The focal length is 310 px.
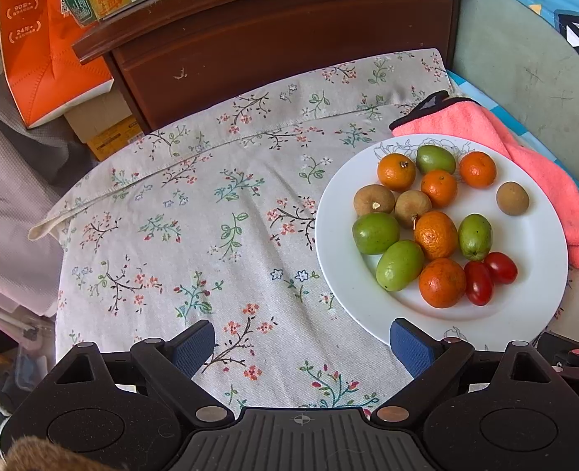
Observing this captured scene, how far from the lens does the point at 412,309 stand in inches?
7.35

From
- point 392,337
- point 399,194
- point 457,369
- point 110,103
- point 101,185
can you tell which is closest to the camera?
point 457,369

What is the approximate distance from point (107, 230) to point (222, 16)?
0.836ft

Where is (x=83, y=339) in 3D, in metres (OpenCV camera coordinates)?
(-0.186, 0.090, 0.222)

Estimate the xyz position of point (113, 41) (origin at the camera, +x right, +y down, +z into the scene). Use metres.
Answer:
(-0.180, -0.197, 0.229)

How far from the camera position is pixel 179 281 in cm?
23.9

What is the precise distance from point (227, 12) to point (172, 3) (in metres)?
0.061

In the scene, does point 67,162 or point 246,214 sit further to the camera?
point 67,162

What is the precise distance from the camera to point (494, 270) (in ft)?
0.572

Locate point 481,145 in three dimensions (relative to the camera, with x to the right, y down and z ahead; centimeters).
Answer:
(17.6, -8.6, 23.9)

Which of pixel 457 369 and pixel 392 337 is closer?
pixel 457 369

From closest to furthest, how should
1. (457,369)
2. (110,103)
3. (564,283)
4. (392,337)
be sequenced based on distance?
(457,369) → (392,337) → (564,283) → (110,103)

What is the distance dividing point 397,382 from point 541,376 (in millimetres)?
117

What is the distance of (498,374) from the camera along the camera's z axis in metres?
0.065

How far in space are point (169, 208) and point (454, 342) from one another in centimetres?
27.1

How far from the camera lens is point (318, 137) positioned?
1.015 ft

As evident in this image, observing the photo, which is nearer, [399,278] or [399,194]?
[399,278]

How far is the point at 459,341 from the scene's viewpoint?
92 millimetres

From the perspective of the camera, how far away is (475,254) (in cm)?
18.2

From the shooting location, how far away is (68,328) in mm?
233

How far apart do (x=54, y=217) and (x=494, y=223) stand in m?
0.471

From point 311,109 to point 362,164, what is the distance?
11.7 centimetres

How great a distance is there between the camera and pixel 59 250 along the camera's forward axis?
1.502ft
